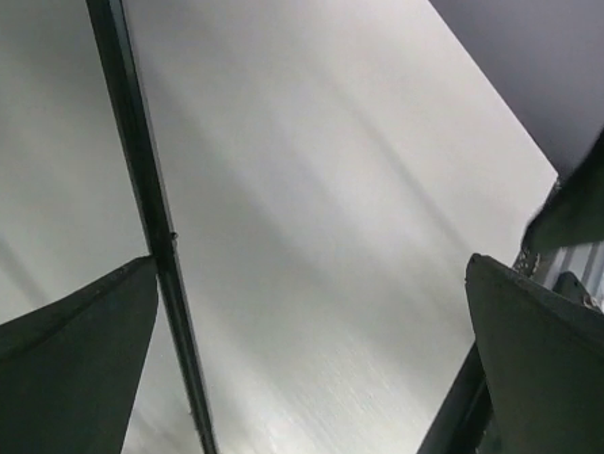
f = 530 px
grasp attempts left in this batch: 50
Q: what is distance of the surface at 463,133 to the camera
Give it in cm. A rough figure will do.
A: Looking through the camera, the surface at 463,133 is about 52 cm away.
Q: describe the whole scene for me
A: A broad pale surface fills most of the view, with a thin black rod running down the left side. Dark gripper fingers come in from both lower corners. On the right there's a blurry dark shape, with another dark bar below it.
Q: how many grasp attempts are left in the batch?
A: 50 attempts
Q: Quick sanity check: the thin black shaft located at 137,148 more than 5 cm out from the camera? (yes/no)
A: yes
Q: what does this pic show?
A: A wrist or gripper camera view of a thin black rod against a pale surface, with dark gripper fingers at the lower corners.
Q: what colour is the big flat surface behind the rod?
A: Pale grey or off-white
